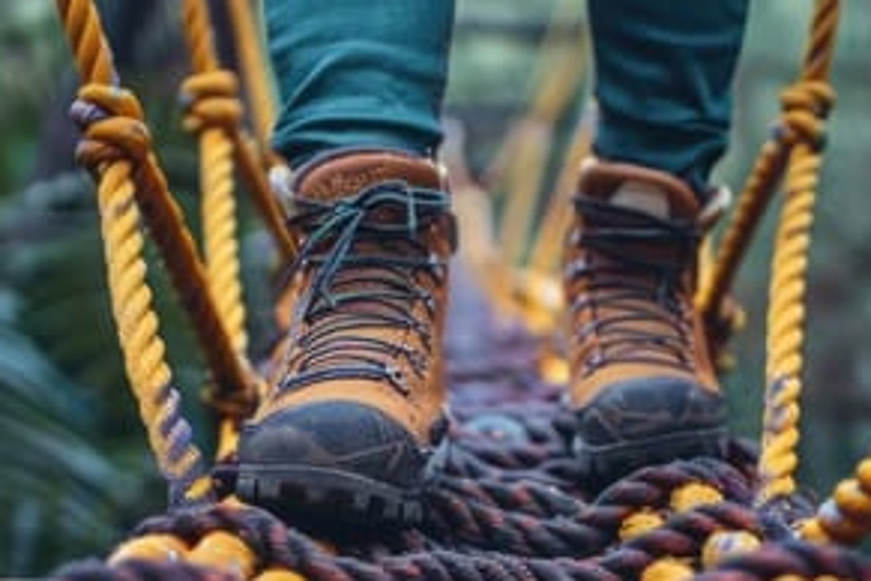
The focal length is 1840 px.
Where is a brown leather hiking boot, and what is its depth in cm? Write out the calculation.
Pixel: (357, 345)
Edge pixels: (327, 522), (387, 154)
Size in the image = sqrt((387 - 327)**2 + (522 - 154)**2) = 373 px
True size ~ 21.9 cm
Distance = focal length * true size / size in the image = 1840 * 21.9 / 373 = 108.0 cm
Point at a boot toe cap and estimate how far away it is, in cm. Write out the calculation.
Pixel: (336, 444)
Edge pixels: (243, 432), (429, 453)
Size in the image = sqrt((429 - 243)**2 + (453 - 432)**2) = 187 px
True size ~ 10.2 cm
Distance = focal length * true size / size in the image = 1840 * 10.2 / 187 = 100.4 cm
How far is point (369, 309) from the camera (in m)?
1.096
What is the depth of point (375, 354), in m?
1.068
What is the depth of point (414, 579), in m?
0.982
